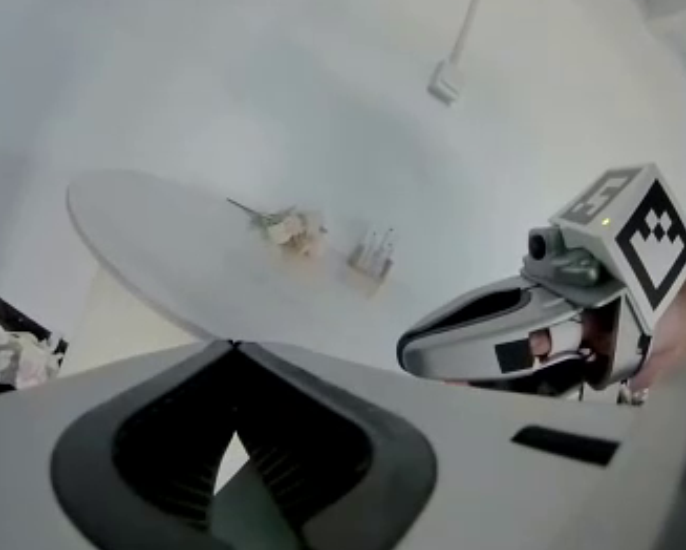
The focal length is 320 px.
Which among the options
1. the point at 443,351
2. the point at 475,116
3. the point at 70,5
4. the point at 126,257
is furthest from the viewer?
the point at 475,116

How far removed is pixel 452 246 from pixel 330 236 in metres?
0.401

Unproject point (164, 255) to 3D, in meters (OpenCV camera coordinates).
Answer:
(-0.180, -0.013, 0.292)

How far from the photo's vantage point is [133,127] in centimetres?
62.9

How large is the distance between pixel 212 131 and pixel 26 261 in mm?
725

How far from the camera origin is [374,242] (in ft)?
2.850

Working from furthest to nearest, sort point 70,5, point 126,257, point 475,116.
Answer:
point 475,116 → point 70,5 → point 126,257

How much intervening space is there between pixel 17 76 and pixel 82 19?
0.883 ft

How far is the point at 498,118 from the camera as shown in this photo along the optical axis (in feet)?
3.064

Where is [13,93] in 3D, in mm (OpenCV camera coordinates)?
(-911, -464, 467)

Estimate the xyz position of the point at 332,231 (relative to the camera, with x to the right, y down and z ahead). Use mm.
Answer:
(-27, -118, 892)

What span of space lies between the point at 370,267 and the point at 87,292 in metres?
0.825

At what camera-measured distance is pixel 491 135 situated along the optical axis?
37.21 inches

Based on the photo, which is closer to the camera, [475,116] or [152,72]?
[152,72]

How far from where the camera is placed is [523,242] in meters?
1.121

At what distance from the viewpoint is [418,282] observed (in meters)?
1.033

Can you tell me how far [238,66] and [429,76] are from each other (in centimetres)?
55.4

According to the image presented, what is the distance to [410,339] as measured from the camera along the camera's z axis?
0.218 metres

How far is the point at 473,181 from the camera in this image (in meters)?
0.974

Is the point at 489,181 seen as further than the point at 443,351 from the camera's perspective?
Yes

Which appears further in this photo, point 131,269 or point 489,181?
point 489,181

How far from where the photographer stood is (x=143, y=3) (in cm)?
50.6

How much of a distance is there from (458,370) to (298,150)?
71.7cm
